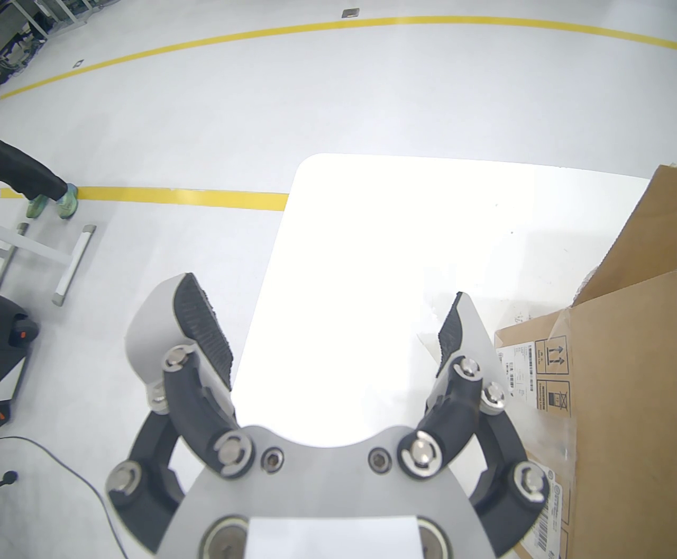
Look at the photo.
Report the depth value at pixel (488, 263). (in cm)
38.7
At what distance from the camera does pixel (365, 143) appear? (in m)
1.271
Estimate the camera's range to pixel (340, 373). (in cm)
37.3
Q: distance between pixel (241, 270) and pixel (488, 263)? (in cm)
100.4
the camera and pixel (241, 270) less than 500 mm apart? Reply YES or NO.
NO.
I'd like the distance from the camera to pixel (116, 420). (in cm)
102.9
